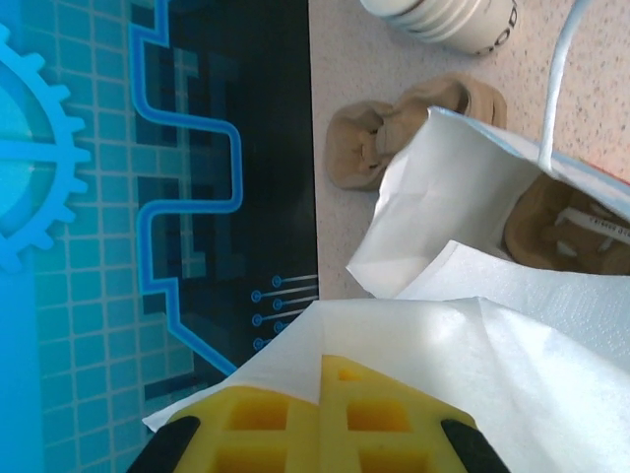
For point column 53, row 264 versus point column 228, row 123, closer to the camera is point column 53, row 264.
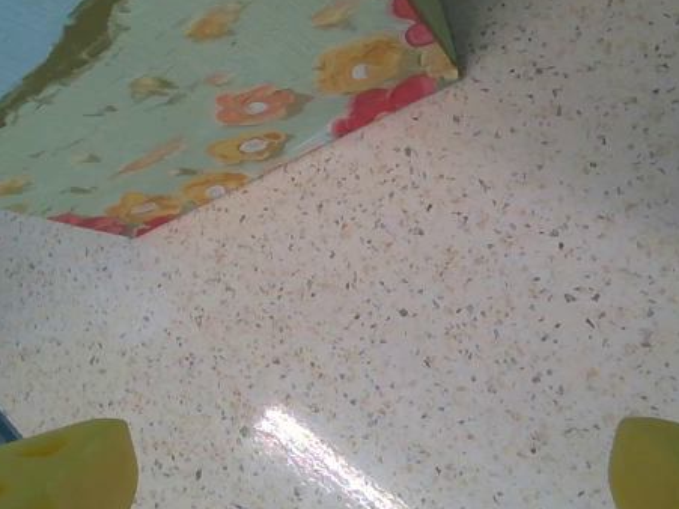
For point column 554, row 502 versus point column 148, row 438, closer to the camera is point column 554, row 502.
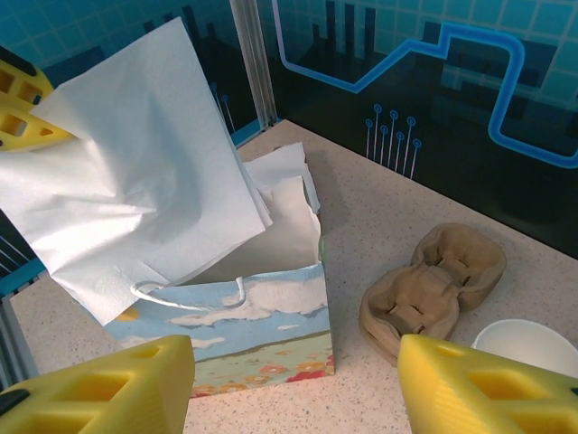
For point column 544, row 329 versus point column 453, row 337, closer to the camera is point column 544, row 329.
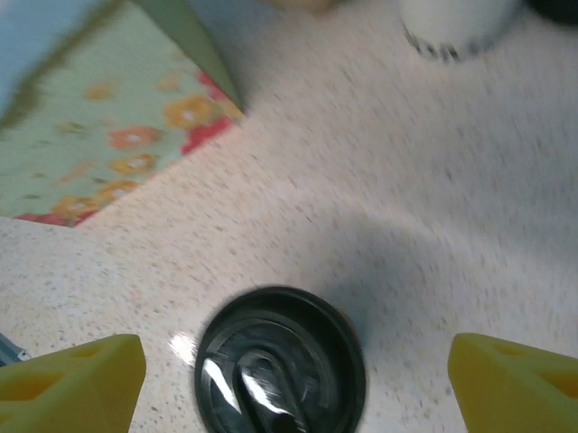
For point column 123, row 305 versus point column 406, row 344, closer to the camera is point column 406, row 344.
